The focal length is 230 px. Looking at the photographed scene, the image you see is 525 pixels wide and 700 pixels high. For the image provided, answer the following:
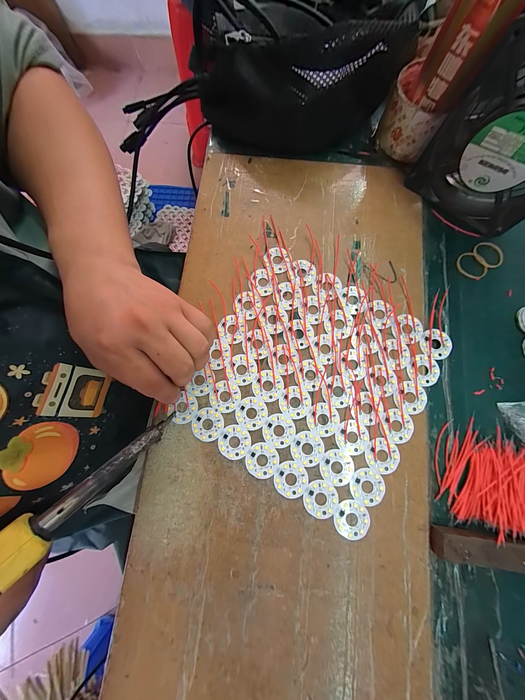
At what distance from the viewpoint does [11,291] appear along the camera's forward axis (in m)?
0.167

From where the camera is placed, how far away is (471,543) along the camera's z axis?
0.184 metres

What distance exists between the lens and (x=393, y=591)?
0.189 metres

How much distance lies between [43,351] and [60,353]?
0.011 meters

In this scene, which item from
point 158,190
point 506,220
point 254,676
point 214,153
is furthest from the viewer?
point 158,190

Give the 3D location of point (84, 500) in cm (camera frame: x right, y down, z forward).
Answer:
(-12.3, 10.4, 15.6)

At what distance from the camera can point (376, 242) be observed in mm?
254

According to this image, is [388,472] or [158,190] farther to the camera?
[158,190]

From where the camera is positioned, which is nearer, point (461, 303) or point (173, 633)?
point (173, 633)

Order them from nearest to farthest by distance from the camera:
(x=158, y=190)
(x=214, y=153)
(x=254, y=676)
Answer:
(x=254, y=676)
(x=214, y=153)
(x=158, y=190)

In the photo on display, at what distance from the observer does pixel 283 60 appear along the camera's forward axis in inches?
9.26

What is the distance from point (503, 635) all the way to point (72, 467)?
0.385m

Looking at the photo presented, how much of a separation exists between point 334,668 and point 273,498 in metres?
0.131

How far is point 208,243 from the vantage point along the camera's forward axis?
0.258 m

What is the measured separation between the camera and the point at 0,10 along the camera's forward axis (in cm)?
17.3

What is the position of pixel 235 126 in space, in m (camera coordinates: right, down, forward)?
(-0.032, -0.269, 0.272)

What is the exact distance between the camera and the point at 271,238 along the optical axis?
0.845 ft

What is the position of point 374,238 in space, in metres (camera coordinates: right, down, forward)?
(0.125, -0.124, 0.253)

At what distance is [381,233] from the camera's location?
256 mm

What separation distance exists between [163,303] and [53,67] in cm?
23.7

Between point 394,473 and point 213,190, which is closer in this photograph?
point 394,473

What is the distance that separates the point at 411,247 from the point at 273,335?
0.602ft

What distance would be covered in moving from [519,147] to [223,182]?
27.9 cm
